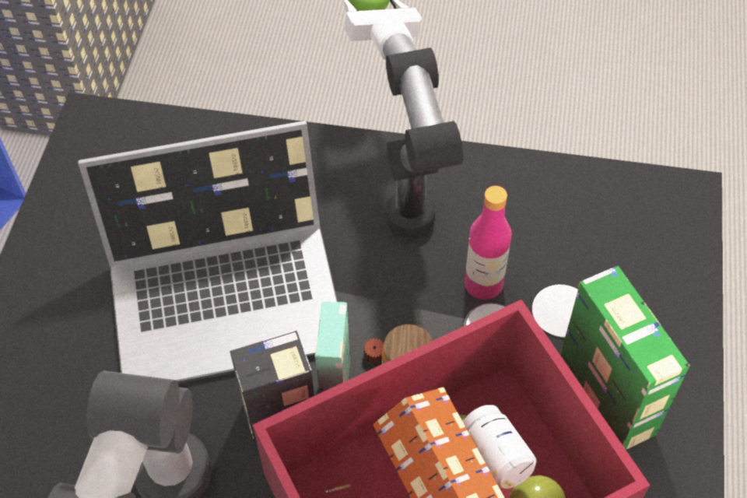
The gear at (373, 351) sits 1.64 m from the camera.
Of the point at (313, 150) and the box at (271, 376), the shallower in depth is the box at (271, 376).
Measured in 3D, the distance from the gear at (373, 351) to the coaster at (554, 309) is 0.29 m.
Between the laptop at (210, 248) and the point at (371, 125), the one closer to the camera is the laptop at (210, 248).
